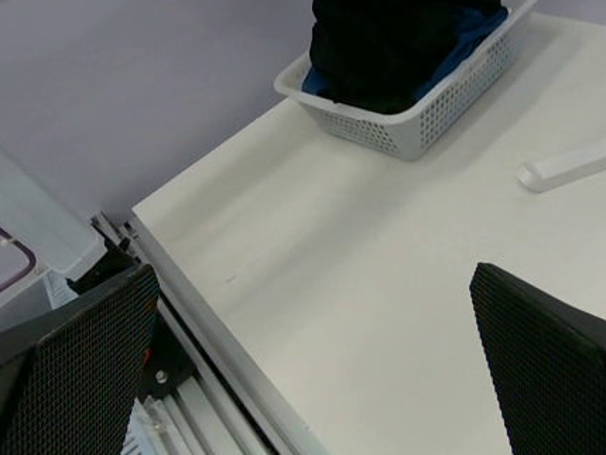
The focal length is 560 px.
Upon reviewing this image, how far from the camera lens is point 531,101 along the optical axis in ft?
2.426

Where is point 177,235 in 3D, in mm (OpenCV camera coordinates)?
(-183, 11, 813)

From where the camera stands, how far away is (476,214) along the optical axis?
2.096 feet

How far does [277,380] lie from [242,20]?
1.967 feet

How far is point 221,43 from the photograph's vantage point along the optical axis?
35.49 inches

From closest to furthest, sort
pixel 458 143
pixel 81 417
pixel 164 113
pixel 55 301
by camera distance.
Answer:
pixel 81 417 → pixel 458 143 → pixel 55 301 → pixel 164 113

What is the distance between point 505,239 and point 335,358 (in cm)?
22.5

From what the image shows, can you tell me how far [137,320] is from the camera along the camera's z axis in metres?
0.135

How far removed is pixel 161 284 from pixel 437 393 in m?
0.402

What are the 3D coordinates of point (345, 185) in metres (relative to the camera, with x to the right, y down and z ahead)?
(0.058, -0.057, 0.754)

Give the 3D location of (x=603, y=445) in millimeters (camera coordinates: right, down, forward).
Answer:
(44, 32, 81)

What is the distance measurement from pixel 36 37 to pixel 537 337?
0.810m

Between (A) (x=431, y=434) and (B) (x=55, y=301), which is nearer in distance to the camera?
(A) (x=431, y=434)

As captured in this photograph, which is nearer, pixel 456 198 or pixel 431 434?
pixel 431 434

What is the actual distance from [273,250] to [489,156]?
0.302 meters

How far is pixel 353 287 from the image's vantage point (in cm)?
63.1

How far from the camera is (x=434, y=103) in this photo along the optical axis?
0.681 metres

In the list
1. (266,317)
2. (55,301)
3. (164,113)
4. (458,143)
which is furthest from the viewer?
(164,113)

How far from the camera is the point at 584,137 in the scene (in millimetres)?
661

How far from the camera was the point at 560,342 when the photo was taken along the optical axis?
9.5 cm

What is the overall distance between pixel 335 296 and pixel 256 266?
127mm

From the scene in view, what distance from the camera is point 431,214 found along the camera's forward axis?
66.4 cm

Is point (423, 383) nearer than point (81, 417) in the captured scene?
No
